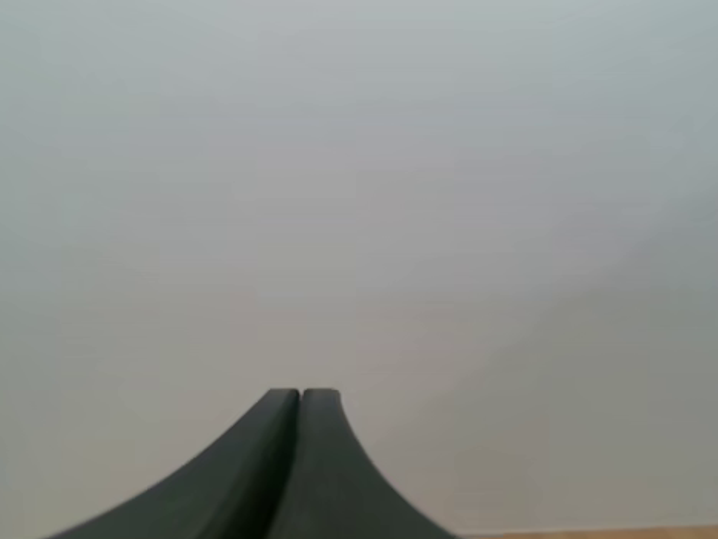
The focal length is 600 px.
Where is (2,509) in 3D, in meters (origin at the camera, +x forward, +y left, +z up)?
(0.505, 0.302, -0.203)

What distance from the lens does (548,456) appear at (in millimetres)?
514

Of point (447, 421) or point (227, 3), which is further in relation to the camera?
point (447, 421)

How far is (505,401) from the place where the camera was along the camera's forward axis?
490 mm

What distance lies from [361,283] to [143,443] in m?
0.225

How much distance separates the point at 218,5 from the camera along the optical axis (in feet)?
1.209

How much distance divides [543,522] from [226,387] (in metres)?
0.311

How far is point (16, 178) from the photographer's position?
402 millimetres

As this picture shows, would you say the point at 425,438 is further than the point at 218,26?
Yes

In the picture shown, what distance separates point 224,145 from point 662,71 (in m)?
0.300

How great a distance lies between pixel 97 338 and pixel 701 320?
472 mm

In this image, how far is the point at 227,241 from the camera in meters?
0.426

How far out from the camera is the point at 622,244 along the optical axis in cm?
44.2

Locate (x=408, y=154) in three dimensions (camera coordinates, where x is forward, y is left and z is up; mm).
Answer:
(409, -34, 79)

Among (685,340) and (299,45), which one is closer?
(299,45)

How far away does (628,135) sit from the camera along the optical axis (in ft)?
1.354

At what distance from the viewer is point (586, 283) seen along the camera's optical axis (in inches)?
17.83

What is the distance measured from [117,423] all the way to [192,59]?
29.0 centimetres

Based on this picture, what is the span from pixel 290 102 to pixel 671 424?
41.4 centimetres

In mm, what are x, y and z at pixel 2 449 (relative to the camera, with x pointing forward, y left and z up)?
(483, 289, -145)

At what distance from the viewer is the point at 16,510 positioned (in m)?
0.507
